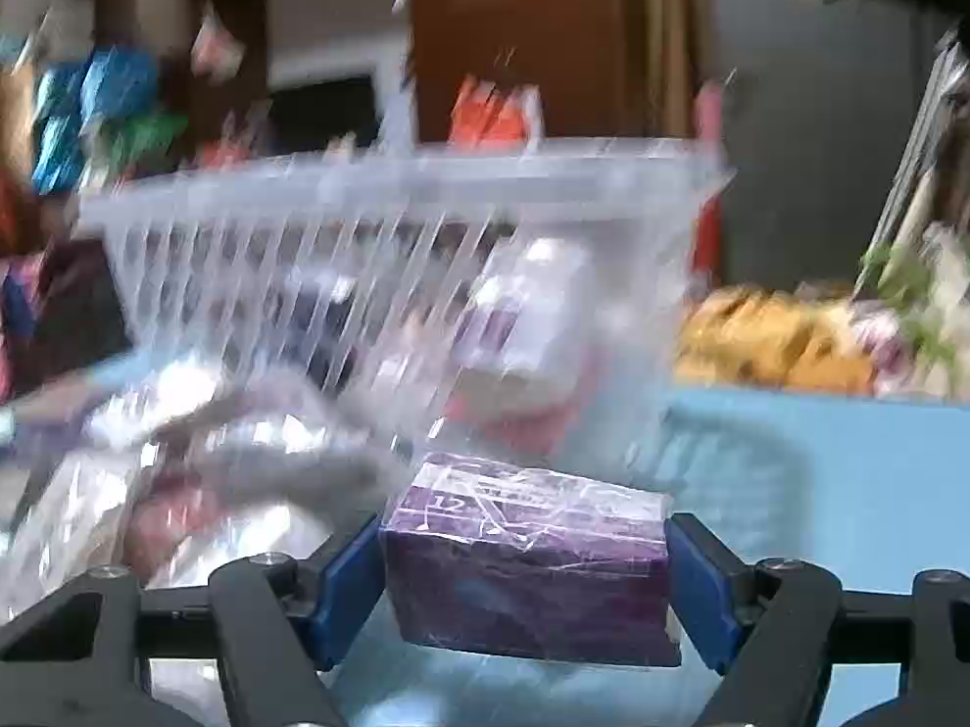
(1) open gripper how much for the purple box at (x=509, y=560)?
Solution: About 50 mm
(2) The translucent white plastic basket at (x=225, y=265) is how far from the purple box at (x=509, y=560)?
Solution: About 204 mm
(3) Estimate the distance from the camera to the purple box at (x=509, y=560).
Solution: About 123 mm
(4) Give me the range from the camera to the translucent white plastic basket.
Solution: About 275 mm
